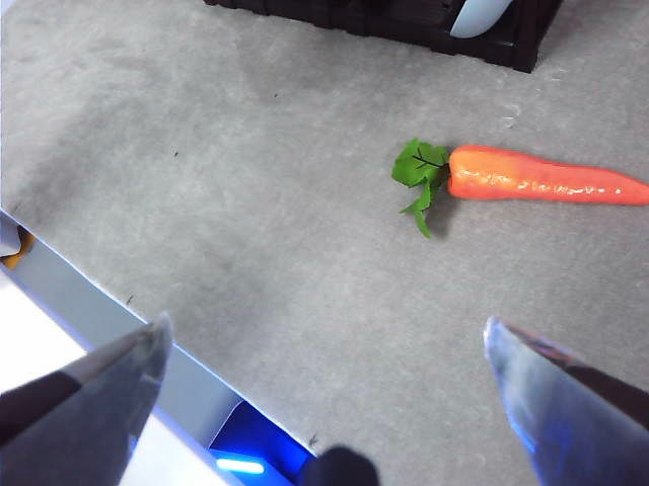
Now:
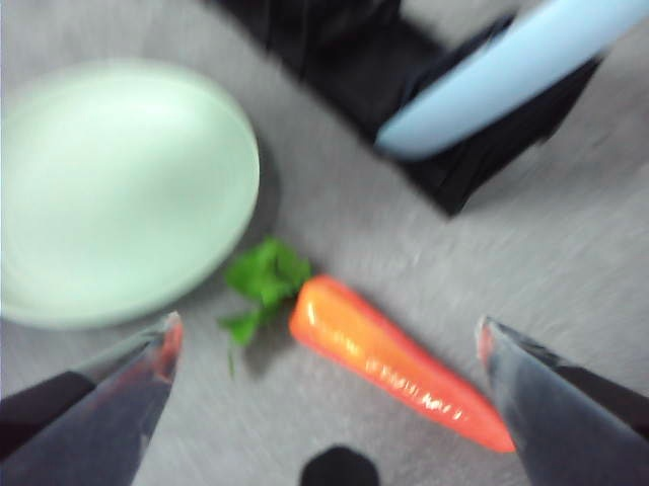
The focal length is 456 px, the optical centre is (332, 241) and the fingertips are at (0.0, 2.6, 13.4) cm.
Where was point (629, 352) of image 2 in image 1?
out of view
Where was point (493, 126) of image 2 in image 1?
out of view
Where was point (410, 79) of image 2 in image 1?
out of view
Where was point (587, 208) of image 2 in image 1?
[636, 15]
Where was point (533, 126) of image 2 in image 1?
out of view
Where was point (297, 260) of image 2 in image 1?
[434, 147]
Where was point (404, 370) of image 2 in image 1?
[548, 177]
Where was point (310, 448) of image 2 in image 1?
[505, 261]
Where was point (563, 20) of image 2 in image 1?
out of view
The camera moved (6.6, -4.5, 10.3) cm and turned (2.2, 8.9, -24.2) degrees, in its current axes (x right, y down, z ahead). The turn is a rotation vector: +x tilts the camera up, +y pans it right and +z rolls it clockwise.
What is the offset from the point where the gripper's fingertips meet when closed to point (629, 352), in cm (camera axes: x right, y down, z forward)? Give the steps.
Match in image 1: out of view, so can't triangulate
Depth ≈ 27.4 cm
Right of the camera = (x − centre x) × depth / focal length = (629 − 332) × 27.4 / 456 = 17.8 cm
Down from the camera = (y − centre y) × depth / focal length = (352 − 241) × 27.4 / 456 = 6.7 cm
From the fingertips = (right, down, depth) − fingertips = (17.8, 6.7, 27.4) − (0.0, 2.6, 13.4) = (17.8, 4.1, 14.0) cm
Between the fingers? no
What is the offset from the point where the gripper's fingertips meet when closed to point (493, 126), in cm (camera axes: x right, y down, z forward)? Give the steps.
Match in image 1: out of view, so can't triangulate
Depth ≈ 25.1 cm
Right of the camera = (x − centre x) × depth / focal length = (493 − 332) × 25.1 / 456 = 8.9 cm
Down from the camera = (y − centre y) × depth / focal length = (126 − 241) × 25.1 / 456 = -6.3 cm
From the fingertips = (right, down, depth) − fingertips = (8.9, -6.3, 25.1) − (0.0, 2.6, 13.4) = (8.9, -8.9, 11.7) cm
Between the fingers? no
